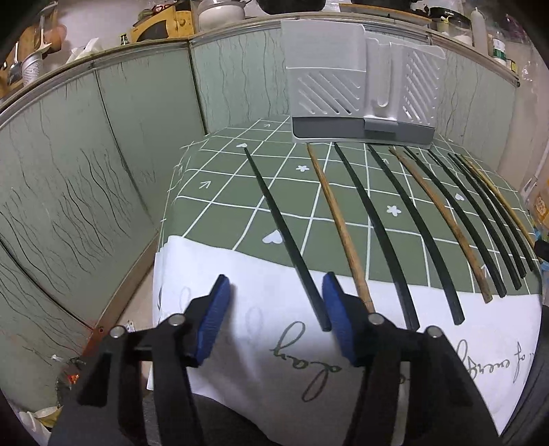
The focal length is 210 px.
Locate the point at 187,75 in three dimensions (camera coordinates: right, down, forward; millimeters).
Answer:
(-356, -620, 639)

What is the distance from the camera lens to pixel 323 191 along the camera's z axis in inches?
7.64

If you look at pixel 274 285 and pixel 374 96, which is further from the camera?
pixel 374 96

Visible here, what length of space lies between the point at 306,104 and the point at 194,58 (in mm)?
747

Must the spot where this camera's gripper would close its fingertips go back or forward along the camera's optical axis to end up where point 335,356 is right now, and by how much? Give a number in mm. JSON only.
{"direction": "back", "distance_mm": 38}

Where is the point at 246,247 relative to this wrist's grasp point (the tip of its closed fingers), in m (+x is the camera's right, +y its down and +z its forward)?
(-0.021, -0.021, 0.024)

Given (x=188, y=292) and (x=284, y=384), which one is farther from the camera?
(x=188, y=292)

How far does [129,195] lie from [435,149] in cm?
80.0

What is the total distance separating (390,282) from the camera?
12.2cm

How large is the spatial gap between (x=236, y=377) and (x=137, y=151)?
705 mm

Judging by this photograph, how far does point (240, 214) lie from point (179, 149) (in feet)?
2.373

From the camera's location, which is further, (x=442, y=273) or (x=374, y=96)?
(x=374, y=96)

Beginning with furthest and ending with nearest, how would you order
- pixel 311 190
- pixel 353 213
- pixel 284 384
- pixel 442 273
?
pixel 311 190 > pixel 353 213 > pixel 442 273 > pixel 284 384

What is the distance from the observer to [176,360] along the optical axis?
5.4cm

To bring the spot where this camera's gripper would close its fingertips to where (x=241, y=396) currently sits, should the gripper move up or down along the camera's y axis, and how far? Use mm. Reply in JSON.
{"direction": "down", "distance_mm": 50}

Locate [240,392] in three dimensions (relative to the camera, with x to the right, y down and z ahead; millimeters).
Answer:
(-18, 83, 83)

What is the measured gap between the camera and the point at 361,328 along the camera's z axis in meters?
0.072

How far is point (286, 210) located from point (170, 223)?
0.110m

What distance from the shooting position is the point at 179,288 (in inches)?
5.25

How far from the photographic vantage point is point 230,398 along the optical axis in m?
0.081

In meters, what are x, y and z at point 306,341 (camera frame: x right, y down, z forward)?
(0.017, 0.060, 0.100)

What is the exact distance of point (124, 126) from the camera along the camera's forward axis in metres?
0.464

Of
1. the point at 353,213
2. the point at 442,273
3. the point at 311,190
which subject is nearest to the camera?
the point at 442,273

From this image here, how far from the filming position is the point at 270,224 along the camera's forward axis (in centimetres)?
16.9

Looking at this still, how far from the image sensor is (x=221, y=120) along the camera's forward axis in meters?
0.798

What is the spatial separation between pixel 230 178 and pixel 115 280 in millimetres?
604

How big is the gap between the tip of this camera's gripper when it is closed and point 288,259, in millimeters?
21
